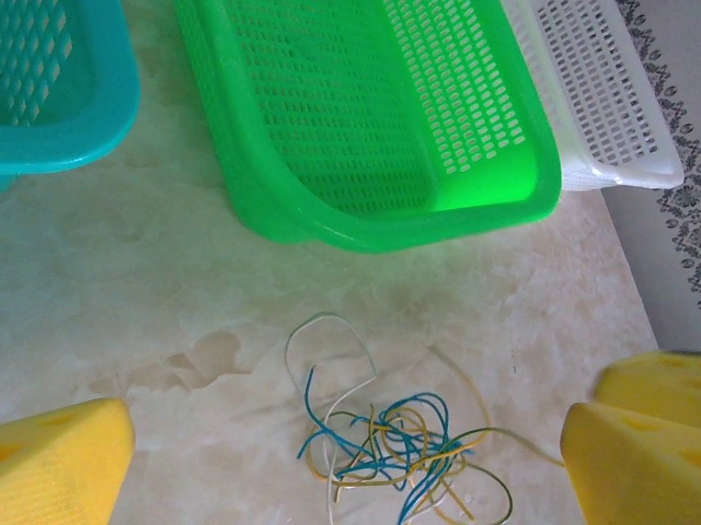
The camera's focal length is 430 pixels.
tool tip to the teal basket located at x=69, y=77	15 centimeters
jaw tip to the green basket located at x=378, y=125 distance	31 centimeters
